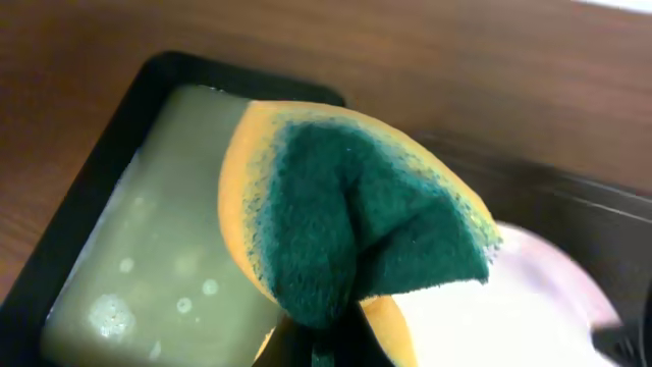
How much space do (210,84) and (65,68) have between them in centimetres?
16.4

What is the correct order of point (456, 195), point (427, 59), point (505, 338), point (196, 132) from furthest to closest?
point (427, 59), point (196, 132), point (505, 338), point (456, 195)

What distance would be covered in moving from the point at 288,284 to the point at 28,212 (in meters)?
0.33

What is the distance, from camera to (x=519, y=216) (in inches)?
11.06

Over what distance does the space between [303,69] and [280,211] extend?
0.968 feet

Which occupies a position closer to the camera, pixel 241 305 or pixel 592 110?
pixel 241 305

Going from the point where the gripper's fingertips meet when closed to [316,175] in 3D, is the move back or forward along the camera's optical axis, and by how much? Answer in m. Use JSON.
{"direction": "back", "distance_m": 0.018}

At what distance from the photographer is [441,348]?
237 millimetres

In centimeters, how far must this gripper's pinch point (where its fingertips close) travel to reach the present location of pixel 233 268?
19.1

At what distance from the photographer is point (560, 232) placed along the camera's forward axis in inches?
10.85

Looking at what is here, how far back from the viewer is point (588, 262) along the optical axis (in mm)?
267

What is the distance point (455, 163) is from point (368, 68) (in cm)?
13.1

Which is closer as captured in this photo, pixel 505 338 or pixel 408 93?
pixel 505 338

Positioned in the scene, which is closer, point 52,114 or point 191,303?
point 191,303

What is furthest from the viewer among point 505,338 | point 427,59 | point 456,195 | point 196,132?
point 427,59

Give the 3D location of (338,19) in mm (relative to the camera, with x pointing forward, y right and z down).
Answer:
(363, 13, -181)

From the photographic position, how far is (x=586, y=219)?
0.920 ft

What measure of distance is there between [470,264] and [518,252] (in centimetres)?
21.0

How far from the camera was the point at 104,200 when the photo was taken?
0.28 metres

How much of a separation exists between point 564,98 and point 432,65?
13.4cm

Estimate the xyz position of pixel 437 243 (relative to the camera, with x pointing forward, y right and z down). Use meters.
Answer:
(0.080, 0.027, 0.014)

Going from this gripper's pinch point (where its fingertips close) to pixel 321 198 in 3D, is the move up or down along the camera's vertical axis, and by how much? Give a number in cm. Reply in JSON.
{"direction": "up", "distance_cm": 3.1}

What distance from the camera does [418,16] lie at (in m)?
0.36

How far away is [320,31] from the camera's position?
358 mm

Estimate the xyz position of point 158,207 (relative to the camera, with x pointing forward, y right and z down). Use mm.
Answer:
(285, -145, 20)

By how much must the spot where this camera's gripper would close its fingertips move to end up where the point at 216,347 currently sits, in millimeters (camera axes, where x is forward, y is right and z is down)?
(153, -82, 89)

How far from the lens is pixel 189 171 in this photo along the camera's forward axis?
296 mm
